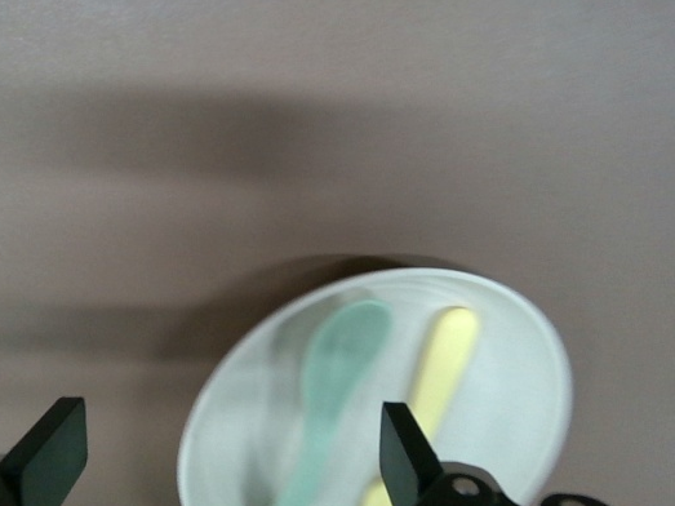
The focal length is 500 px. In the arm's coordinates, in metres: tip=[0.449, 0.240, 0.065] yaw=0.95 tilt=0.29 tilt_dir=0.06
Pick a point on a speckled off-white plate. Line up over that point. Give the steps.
Speckled off-white plate: at (503, 427)
Spot straight below the gripper: (214, 326)
Error right in the image ~ 0.158 m
Error up in the image ~ -0.078 m
Image right, in the arm's axes = (cos(yaw), sin(yaw)) = (cos(0.95), sin(0.95)) = (0.582, 0.813)
Image up, in the arm's axes = (-sin(yaw), cos(yaw)) = (-0.813, 0.582)
Move = error right * image right + error up * image up = 0.158 * (0.582, 0.813) + (-0.078) * (-0.813, 0.582) = (0.155, 0.083) m
New position = tip + move = (0.449, 0.240) + (0.155, 0.083) = (0.604, 0.323) m
Distance to move = sqrt(0.155**2 + 0.083**2) = 0.176 m
Already lined up (within 0.02 m)? 0.176 >= 0.02, so no
